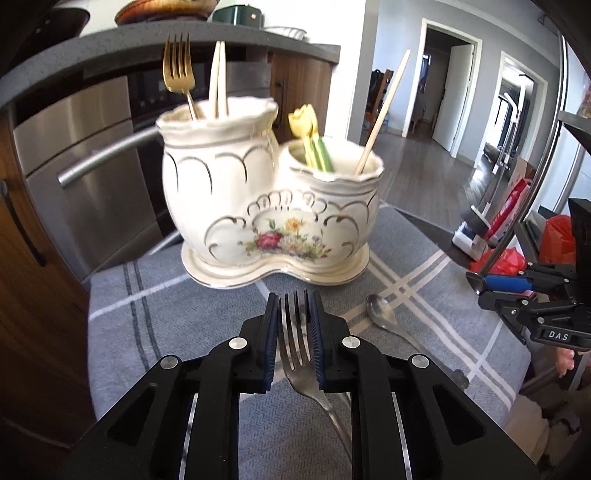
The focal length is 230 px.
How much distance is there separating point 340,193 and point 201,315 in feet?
0.497

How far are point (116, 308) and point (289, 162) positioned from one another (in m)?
0.212

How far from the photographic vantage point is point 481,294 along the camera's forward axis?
0.151 m

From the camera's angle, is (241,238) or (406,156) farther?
(406,156)

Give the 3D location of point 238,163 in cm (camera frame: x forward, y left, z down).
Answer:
(12.2, 3.3, -4.7)

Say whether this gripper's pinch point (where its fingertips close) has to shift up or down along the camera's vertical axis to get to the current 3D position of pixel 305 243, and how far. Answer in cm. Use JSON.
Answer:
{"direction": "up", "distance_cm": 3.5}

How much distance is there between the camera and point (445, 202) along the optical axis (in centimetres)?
146.3

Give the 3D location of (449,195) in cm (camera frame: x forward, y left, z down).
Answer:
(156.6, -129.2, -41.2)

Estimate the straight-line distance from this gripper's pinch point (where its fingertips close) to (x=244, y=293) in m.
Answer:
0.087

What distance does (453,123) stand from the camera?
252.7 cm

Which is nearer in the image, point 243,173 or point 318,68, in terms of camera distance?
point 243,173

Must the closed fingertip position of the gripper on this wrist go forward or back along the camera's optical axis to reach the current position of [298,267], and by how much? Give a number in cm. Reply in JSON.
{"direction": "forward", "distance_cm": 6.7}

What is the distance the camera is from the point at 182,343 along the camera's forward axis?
0.521 ft

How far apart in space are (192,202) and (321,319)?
10.0cm

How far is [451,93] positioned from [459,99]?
0.358 metres

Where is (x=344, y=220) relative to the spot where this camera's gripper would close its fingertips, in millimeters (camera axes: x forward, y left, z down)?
(19, -33, -51)

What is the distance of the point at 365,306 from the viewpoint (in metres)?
0.201

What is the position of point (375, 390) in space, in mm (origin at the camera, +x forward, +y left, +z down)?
(52, -23, 42)

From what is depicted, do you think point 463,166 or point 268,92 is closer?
point 268,92

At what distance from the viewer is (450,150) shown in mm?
2726

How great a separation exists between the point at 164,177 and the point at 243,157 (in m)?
0.058

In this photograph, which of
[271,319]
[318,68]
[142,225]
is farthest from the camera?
[318,68]

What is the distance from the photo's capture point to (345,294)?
21.0 cm

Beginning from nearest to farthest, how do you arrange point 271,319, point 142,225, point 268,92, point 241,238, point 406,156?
point 271,319
point 241,238
point 142,225
point 268,92
point 406,156

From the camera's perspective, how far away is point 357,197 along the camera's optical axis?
0.477 feet

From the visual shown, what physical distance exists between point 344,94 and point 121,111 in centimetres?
84.0

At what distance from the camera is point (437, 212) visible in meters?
1.323
